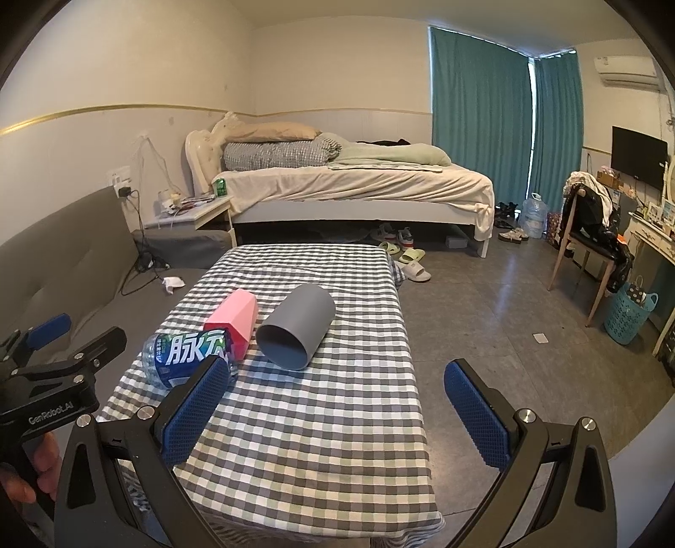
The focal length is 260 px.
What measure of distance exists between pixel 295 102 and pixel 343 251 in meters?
2.87

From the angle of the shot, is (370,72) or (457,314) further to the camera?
(370,72)

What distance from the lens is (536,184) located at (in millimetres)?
2594

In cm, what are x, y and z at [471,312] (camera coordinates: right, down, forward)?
(67.4, 14.9, 118.7)

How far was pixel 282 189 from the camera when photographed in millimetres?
1617

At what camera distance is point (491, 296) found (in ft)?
4.27

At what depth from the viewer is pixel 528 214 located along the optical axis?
216.0 centimetres

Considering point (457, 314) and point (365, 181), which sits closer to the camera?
point (457, 314)

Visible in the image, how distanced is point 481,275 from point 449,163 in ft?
3.64

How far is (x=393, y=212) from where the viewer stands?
5.306ft

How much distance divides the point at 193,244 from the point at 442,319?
117.4 centimetres

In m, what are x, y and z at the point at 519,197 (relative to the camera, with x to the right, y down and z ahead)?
(2.553, -1.204, 2.864)

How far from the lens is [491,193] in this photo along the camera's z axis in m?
1.47

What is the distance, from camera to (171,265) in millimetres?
1012

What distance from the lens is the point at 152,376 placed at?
233 millimetres

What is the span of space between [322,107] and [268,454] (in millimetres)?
3245

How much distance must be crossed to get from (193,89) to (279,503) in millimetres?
2277

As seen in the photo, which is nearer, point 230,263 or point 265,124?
point 230,263

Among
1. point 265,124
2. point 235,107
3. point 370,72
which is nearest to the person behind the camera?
point 265,124

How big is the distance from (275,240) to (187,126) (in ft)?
3.78

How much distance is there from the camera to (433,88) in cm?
231.3

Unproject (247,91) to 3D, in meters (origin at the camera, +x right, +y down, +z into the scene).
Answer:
(-1.020, -2.178, 2.233)

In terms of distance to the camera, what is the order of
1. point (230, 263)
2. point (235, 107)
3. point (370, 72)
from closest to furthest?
point (230, 263) < point (235, 107) < point (370, 72)
